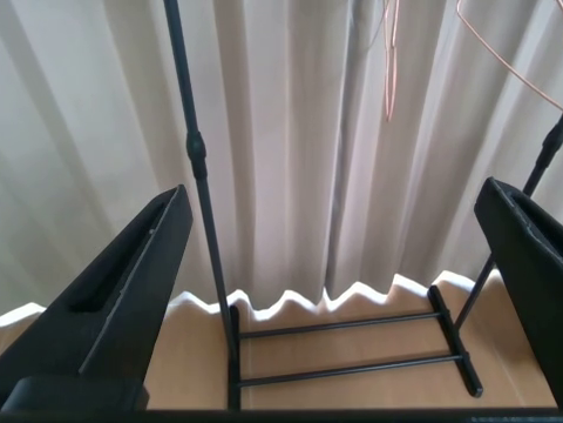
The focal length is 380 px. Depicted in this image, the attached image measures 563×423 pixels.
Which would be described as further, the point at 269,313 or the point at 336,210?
the point at 269,313

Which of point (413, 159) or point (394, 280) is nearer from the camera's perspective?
point (413, 159)

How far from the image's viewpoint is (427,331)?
1.35 metres

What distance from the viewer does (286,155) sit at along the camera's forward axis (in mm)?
1026

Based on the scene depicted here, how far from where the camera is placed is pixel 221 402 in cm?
120.1

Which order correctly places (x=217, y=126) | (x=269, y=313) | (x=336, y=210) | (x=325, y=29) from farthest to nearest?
(x=269, y=313)
(x=336, y=210)
(x=217, y=126)
(x=325, y=29)

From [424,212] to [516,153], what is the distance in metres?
0.32

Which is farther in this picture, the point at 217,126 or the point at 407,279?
the point at 407,279

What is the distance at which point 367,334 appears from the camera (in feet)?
4.43

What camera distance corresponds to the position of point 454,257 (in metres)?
1.44

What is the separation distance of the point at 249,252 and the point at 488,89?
31.25 inches

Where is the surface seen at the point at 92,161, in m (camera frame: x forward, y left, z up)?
(0.953, 0.455, 0.120)

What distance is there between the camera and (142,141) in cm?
93.6

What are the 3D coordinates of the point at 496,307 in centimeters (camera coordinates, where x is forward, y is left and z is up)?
(141.4, -82.9, -36.9)

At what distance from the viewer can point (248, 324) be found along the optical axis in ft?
4.59

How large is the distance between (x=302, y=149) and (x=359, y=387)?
78.2 cm

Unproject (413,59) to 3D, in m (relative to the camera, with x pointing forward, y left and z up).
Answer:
(0.837, -0.295, 0.340)

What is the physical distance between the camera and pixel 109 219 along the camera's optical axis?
3.538ft

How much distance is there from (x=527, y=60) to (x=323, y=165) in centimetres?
53.4

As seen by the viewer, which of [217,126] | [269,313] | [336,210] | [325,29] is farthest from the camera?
[269,313]

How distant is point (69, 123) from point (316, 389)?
1016mm

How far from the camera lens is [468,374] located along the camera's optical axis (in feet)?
3.92

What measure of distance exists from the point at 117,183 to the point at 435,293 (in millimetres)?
1160
